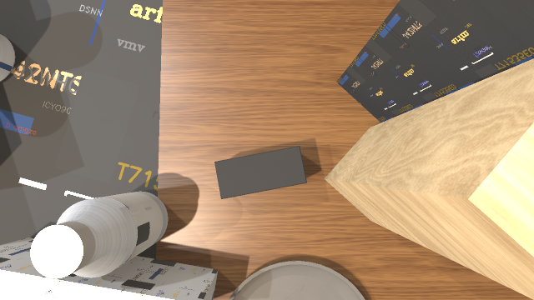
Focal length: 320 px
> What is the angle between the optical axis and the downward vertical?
~4°.
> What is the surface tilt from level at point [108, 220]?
~60°.
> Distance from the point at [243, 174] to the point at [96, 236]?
~0.109 m.
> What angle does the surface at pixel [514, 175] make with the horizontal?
~0°.
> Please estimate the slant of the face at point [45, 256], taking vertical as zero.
~90°.
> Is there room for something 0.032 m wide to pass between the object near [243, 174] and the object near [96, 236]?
Yes.
